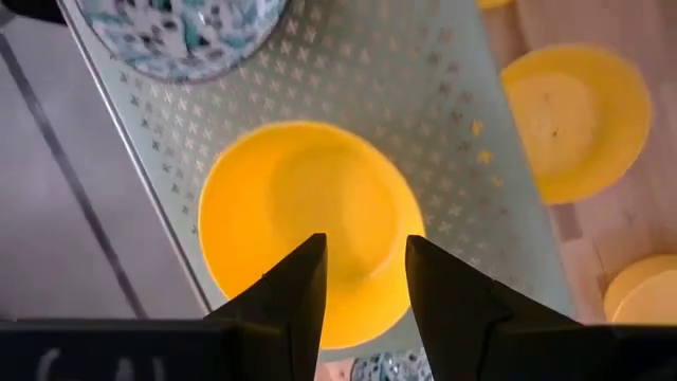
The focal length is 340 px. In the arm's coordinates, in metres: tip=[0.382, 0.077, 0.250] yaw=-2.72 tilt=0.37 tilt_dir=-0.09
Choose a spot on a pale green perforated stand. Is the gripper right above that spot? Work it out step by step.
Pale green perforated stand: at (443, 138)
Spot straight below the gripper: (408, 205)
Error right in the picture ≈ 0.016 m
Error up in the picture ≈ 0.036 m
Picture right, in the arm's axes = (cos(yaw), sin(yaw)) = (cos(-2.72), sin(-2.72)) = (-0.912, -0.409)
Picture up, in the arm's axes = (-sin(yaw), cos(yaw)) = (0.409, -0.912)
Move = error right × picture right + error up × picture up = 0.016 × (-0.912, -0.409) + 0.036 × (0.409, -0.912) = (0.000, -0.039) m
Goal = tip + move = (0.382, 0.077) + (0.000, -0.039) = (0.382, 0.038) m
Distance to move = √(0.000² + (-0.039)²) = 0.039 m
Lined up (within 0.02 m)? 0.039 ≥ 0.02, so no
